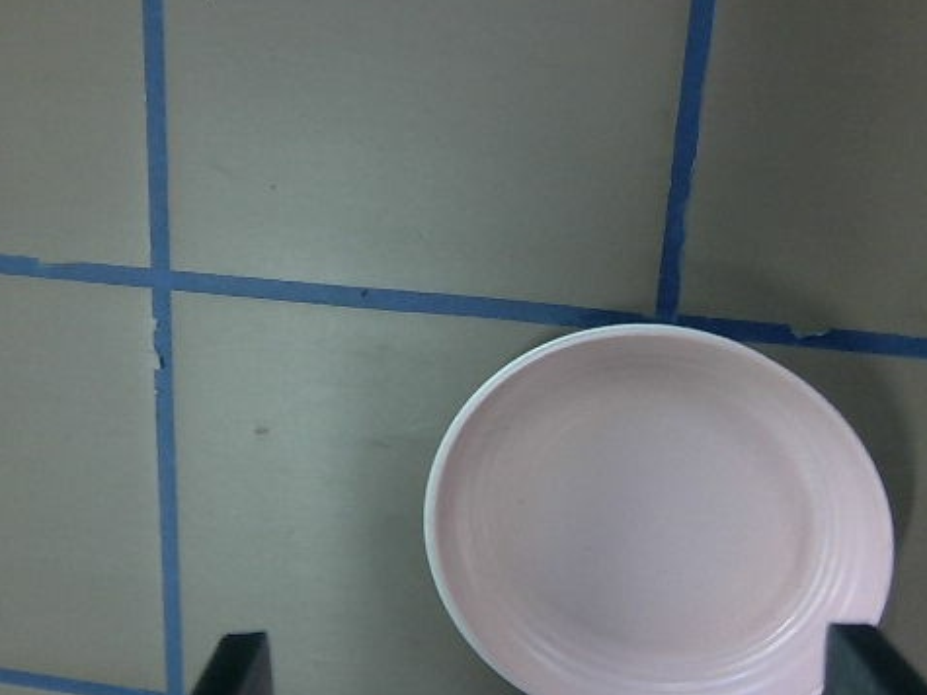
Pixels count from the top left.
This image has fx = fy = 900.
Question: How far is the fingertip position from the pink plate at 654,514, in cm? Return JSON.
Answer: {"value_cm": 28.5}

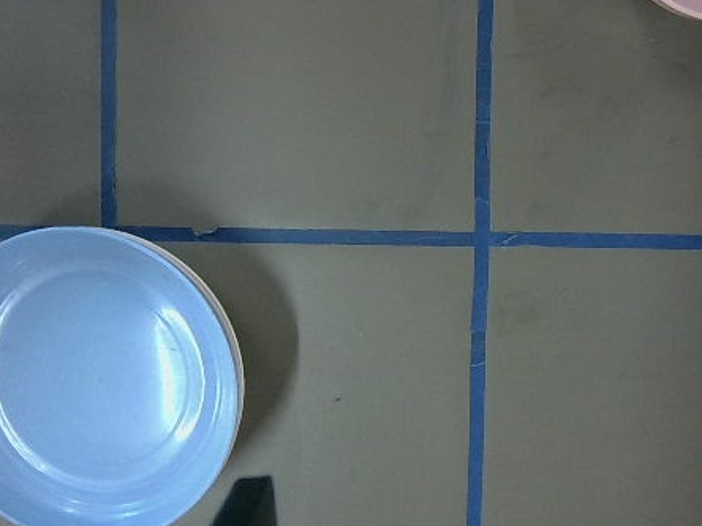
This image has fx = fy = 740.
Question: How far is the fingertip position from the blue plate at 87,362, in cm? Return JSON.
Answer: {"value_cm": 41.1}

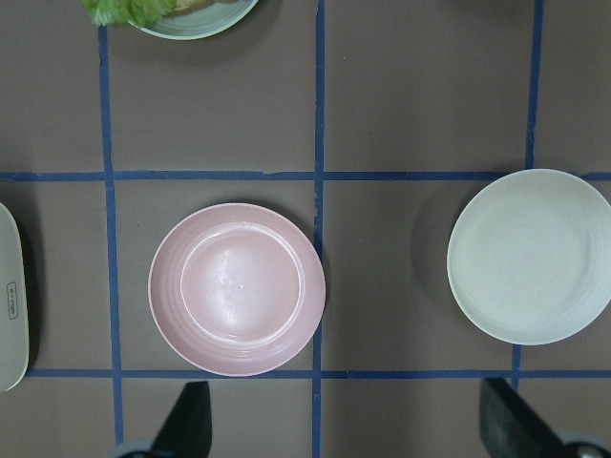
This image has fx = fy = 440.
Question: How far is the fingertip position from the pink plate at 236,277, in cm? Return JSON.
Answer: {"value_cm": 38.1}

